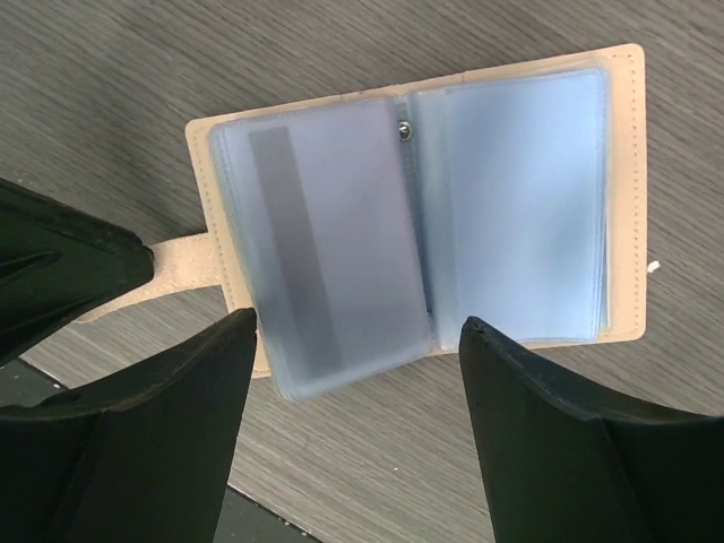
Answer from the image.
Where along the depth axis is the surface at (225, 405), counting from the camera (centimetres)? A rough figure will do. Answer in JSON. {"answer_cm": 12}
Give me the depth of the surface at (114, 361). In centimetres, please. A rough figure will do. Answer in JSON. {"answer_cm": 20}
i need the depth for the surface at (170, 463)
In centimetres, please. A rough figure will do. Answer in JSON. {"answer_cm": 9}
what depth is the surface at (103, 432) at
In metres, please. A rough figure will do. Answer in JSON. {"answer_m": 0.06}
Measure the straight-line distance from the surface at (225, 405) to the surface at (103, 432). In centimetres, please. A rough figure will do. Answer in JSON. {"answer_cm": 6}
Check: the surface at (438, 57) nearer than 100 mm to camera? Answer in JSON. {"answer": false}
